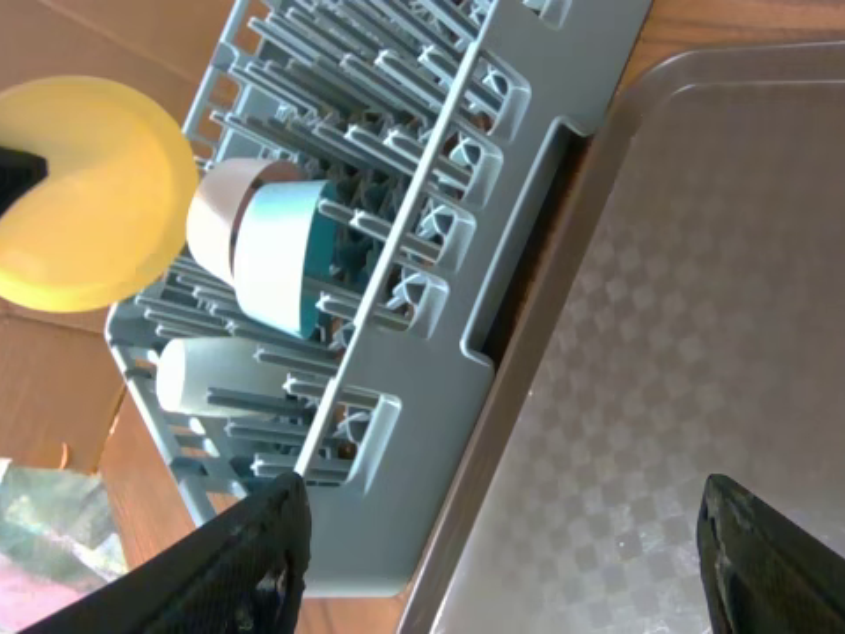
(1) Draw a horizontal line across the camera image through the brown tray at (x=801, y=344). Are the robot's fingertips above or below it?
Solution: below
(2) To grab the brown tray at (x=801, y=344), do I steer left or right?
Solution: right
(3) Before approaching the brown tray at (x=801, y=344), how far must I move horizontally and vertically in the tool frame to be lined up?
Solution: right 0.128 meters, down 0.040 meters
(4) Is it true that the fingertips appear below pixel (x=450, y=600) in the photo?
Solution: no
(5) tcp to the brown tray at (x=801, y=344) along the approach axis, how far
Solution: 0.143 meters
